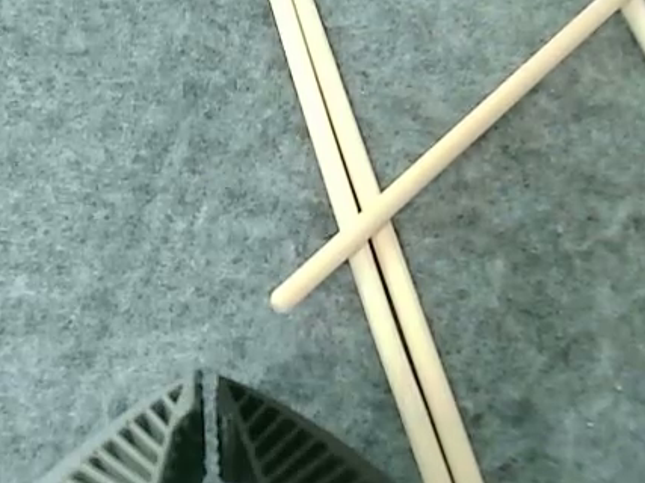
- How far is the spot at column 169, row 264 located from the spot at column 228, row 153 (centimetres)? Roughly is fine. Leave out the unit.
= 3
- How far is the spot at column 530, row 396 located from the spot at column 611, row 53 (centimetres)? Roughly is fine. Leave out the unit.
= 9
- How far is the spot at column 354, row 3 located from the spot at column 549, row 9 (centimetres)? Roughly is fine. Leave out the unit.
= 5
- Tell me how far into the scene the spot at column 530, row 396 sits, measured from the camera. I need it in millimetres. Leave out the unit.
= 156
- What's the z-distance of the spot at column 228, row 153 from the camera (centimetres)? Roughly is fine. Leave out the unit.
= 17
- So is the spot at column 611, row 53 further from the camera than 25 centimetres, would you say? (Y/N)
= N.
